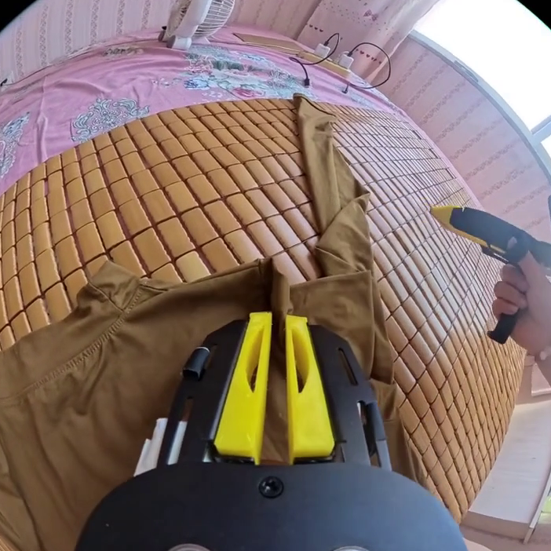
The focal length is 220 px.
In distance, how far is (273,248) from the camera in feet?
0.772

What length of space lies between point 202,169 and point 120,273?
15.8 centimetres

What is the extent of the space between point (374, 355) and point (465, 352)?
9.19 inches

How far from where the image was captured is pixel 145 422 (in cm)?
13.0

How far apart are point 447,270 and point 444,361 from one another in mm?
177

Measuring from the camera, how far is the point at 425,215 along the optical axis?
37.9cm

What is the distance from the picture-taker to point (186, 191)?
0.758 feet

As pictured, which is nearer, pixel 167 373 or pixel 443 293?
pixel 167 373

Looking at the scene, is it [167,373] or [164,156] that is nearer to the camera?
[167,373]

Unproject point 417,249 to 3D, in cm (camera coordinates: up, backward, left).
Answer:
(5.0, -32.3, -23.5)

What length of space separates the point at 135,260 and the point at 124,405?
5.08 inches

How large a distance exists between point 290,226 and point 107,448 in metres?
0.284

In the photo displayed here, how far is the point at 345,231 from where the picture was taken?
0.899ft

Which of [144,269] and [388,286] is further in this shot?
[388,286]

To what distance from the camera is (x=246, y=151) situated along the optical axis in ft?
0.947

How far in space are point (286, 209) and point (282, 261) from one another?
7.5cm

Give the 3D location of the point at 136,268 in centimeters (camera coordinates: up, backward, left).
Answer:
(1.0, -18.4, 12.9)

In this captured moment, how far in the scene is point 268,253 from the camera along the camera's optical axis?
0.756ft

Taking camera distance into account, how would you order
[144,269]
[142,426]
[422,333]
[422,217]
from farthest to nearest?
[422,217], [422,333], [144,269], [142,426]

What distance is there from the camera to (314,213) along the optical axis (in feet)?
0.909

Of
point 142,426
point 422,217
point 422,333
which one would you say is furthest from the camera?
point 422,217

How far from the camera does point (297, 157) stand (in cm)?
31.5

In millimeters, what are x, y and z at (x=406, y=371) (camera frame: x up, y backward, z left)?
(-113, -223, -163)
